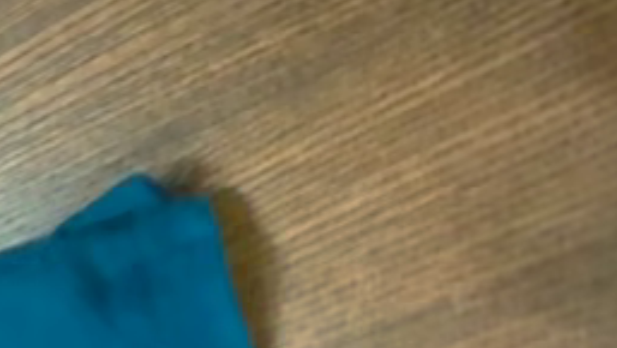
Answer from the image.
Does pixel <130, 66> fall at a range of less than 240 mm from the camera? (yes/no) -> yes
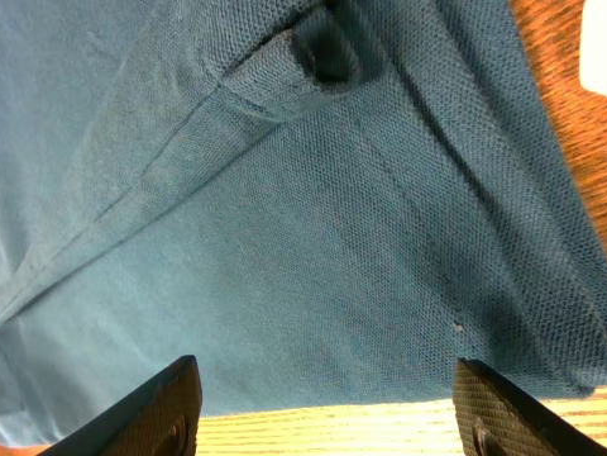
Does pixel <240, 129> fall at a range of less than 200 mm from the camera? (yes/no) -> yes
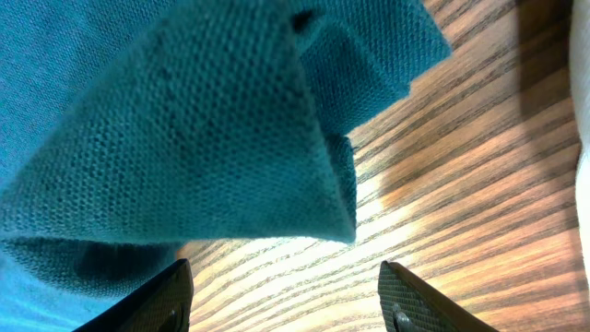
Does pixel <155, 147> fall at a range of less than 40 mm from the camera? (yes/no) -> no
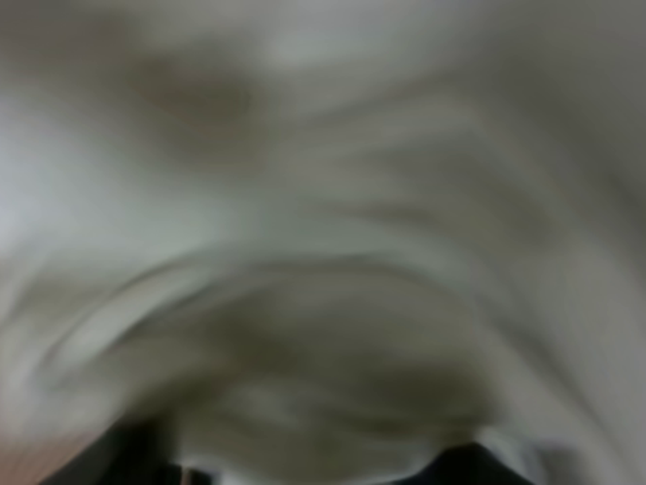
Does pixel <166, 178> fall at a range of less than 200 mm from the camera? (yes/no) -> yes
